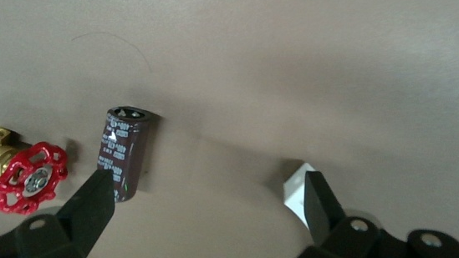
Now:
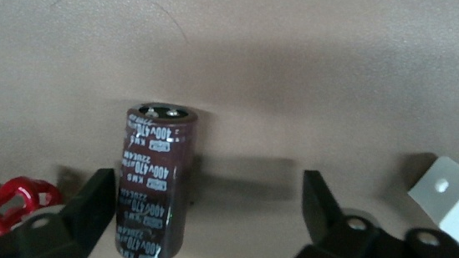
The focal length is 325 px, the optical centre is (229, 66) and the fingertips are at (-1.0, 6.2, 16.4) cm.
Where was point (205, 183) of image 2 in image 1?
[156, 160]
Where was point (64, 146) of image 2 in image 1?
[72, 126]
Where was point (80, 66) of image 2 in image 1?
[85, 78]
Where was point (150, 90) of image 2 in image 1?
[126, 98]
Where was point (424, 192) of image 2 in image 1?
[289, 183]
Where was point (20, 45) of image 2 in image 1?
[51, 62]
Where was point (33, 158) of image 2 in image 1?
[53, 131]
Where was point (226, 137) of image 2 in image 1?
[170, 133]
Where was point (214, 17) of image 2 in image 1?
[169, 58]
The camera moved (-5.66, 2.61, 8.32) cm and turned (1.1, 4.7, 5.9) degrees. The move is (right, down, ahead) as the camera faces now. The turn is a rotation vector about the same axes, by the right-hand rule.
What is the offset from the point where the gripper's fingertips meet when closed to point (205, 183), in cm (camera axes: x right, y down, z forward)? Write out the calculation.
In image 1: (156, 160)
Lens distortion: small
Without the rotation = (156, 160) rotated by (-1.1, -4.7, -5.9) degrees = (138, 177)
Shift in x = 138 − 205 = -67 px
Pixels from centre = 138 − 229 = -91 px
Depth = (focal length × move right − pixels from centre × move ahead) ÷ shift = (325 × (-5.66) − (-91) × 8.32) ÷ (-67) = (-1839.5 − (-757.12)) ÷ (-67) = -1082.38 ÷ (-67) = 16.2 cm
Right of the camera = (x − centre x) × depth ÷ focal length = (205 − 229) × 16.2 ÷ 325 = -1.2 cm
Down from the camera = (y − centre y) × depth ÷ focal length = (183 − 66) × 16.2 ÷ 325 = 5.8 cm
Offset = (right, down, depth) − fingertips = (-1.2, 5.8, 16.2) − (-1.0, 6.2, 16.4) = (-0.2, -0.4, -0.2) cm
Is that point where the fingertips would close? yes
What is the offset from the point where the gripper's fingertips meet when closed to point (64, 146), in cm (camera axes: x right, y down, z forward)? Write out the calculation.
In image 1: (72, 126)
Lens distortion: small
Without the rotation = (72, 126) rotated by (-1.1, -4.7, -5.9) degrees = (45, 153)
Shift in x = 45 − 64 = -19 px
Pixels from centre = 45 − 229 = -184 px
Depth = (focal length × move right − pixels from centre × move ahead) ÷ shift = (325 × (-5.66) − (-184) × 8.32) ÷ (-19) = (-1839.5 − (-1530.88)) ÷ (-19) = -308.62 ÷ (-19) = 16.2 cm
Right of the camera = (x − centre x) × depth ÷ focal length = (64 − 229) × 16.2 ÷ 325 = -8.2 cm
Down from the camera = (y − centre y) × depth ÷ focal length = (146 − 66) × 16.2 ÷ 325 = 4.0 cm
Offset = (right, down, depth) − fingertips = (-8.2, 4.0, 16.2) − (-1.0, 6.2, 16.4) = (-7.2, -2.2, -0.2) cm
Is that point where the fingertips would close? no
